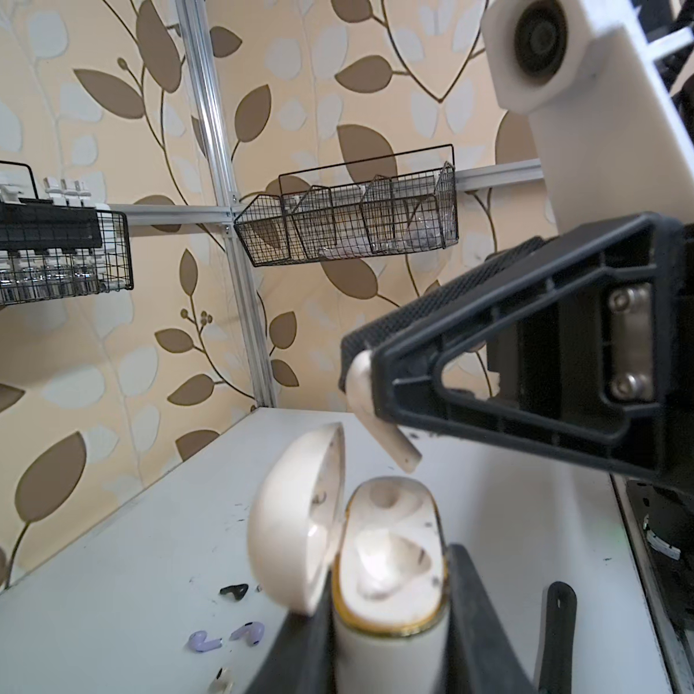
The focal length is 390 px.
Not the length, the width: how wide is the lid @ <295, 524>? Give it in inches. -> about 0.7 inches
